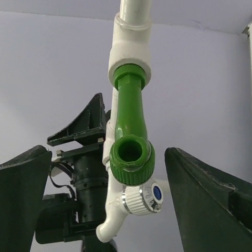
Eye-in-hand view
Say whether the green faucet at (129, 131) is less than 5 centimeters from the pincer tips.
yes
